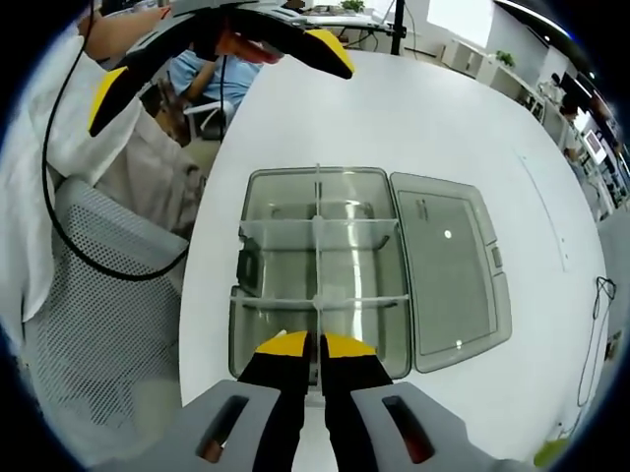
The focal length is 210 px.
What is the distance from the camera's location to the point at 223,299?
0.169m

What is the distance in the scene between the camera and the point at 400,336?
12.4 cm

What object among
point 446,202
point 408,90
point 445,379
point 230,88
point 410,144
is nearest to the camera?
point 445,379

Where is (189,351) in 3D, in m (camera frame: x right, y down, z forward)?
(-0.118, 0.104, 0.149)

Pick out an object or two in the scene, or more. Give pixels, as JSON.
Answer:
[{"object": "clear divider", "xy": [316, 258]}]

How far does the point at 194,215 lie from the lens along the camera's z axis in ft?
0.995

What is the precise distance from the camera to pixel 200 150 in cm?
103.4

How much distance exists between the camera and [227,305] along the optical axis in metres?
0.167

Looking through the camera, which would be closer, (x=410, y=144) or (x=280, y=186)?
(x=280, y=186)

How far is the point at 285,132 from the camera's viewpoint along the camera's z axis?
255mm

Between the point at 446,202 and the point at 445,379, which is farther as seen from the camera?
the point at 446,202

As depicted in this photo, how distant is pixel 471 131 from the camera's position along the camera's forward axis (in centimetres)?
26.6

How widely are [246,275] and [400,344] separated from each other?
118 mm

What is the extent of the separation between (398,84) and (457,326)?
1.509ft

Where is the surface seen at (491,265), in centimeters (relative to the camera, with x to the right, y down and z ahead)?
(16.8, 2.3, 14.5)

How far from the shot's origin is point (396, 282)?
14.4 centimetres

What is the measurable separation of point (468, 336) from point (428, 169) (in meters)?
0.196

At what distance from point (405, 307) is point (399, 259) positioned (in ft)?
0.117
